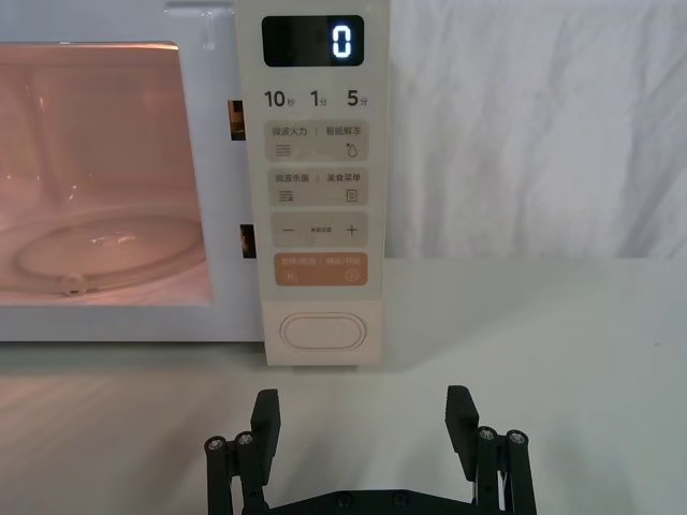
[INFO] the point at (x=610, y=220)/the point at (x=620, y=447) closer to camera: the point at (x=620, y=447)
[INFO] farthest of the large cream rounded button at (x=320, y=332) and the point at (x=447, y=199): the point at (x=447, y=199)
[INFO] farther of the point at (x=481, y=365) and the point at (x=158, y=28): the point at (x=481, y=365)
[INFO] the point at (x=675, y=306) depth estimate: 402 millimetres
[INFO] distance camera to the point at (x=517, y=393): 292 millimetres
